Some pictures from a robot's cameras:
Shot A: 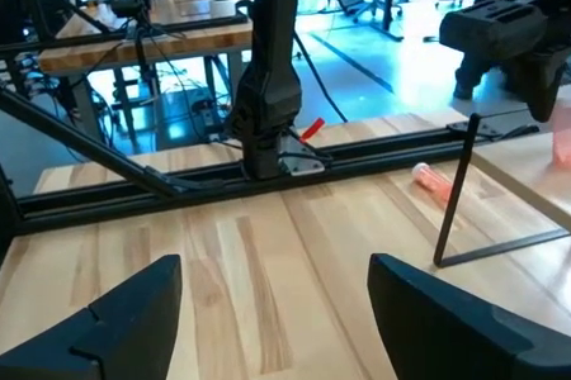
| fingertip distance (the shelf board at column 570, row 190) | 30.5 centimeters |
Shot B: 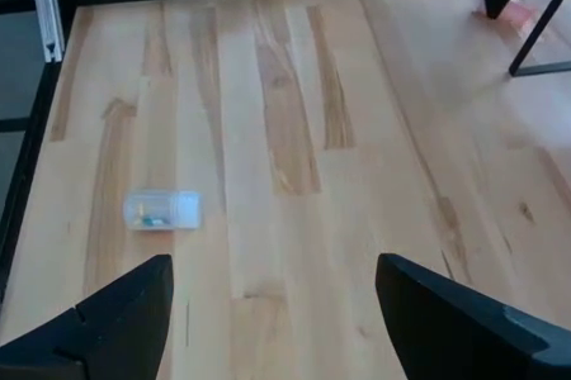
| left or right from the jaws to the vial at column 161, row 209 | left |
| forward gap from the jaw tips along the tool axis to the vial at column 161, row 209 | 22.6 centimeters |
